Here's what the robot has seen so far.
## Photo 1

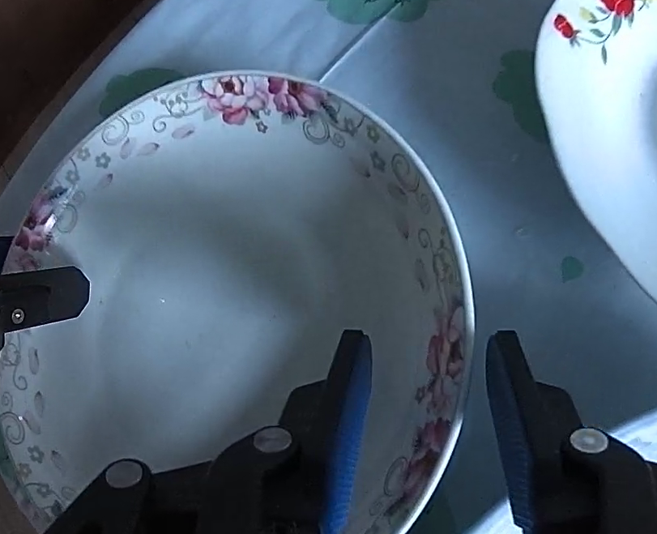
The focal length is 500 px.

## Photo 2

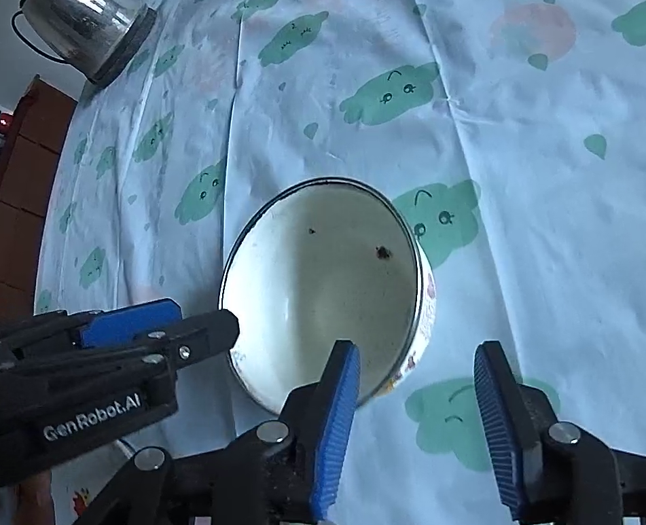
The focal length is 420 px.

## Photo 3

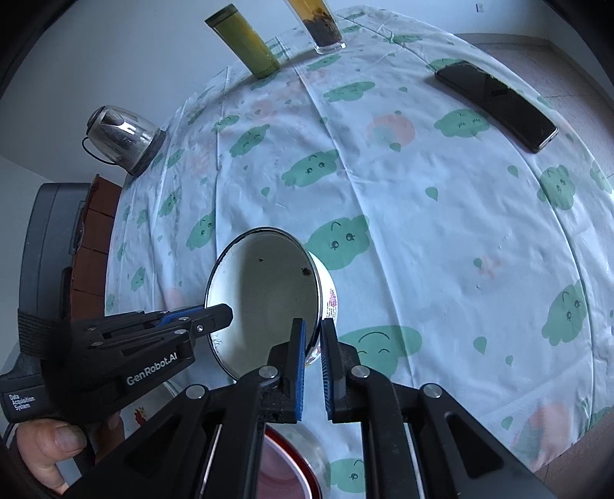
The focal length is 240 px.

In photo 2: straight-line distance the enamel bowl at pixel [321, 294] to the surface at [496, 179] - 11.2 cm
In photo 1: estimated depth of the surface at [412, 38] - 18.4 cm
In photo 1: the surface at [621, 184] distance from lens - 13.0 cm
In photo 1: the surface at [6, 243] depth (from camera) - 17.4 cm
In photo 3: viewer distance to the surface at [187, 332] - 11.3 cm
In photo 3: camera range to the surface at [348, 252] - 20.0 cm
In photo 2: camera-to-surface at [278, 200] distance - 20.1 cm
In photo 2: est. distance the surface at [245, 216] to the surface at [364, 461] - 17.4 cm
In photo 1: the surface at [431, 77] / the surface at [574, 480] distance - 15.2 cm
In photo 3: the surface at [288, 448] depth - 11.7 cm
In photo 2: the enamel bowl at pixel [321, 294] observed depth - 23.1 cm
